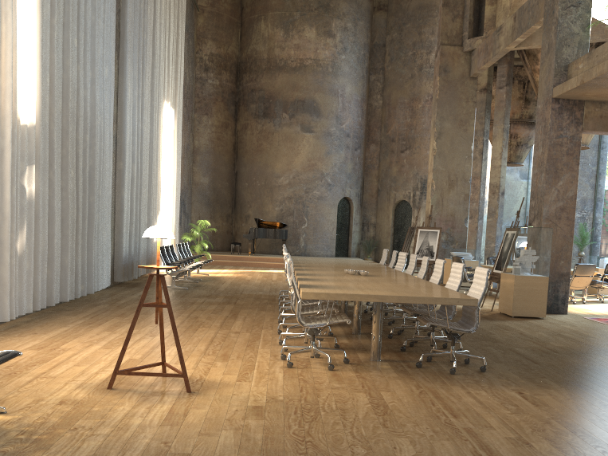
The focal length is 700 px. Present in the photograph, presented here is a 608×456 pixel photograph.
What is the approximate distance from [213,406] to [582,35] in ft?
34.3

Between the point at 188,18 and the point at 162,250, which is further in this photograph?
the point at 188,18

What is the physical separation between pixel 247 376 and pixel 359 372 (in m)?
1.08

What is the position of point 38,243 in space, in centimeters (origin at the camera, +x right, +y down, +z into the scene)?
(-340, 21, 922)

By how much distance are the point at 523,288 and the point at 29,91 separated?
313 inches

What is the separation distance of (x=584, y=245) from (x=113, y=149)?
41.6ft

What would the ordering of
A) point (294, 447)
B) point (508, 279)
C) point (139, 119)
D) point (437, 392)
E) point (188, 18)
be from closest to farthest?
point (294, 447)
point (437, 392)
point (508, 279)
point (139, 119)
point (188, 18)

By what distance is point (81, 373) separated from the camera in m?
5.95

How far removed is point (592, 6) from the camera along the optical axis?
13785 millimetres

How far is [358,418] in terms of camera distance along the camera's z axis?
15.8 feet

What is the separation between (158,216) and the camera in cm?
1813

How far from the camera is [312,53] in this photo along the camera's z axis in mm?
25824

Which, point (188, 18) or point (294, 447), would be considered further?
point (188, 18)

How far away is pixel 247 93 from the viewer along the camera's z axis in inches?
1055

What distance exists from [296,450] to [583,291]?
511 inches

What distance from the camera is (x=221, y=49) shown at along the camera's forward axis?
87.2ft

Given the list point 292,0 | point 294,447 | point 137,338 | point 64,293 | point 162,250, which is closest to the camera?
point 294,447

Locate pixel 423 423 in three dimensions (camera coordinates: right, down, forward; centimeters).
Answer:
(83, 136, 475)

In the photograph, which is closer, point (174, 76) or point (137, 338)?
point (137, 338)

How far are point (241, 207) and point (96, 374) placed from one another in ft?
69.1

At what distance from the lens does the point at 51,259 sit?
975cm

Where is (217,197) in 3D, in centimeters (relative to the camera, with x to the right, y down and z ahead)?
(-320, -111, 2660)

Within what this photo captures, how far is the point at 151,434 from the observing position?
4.27m
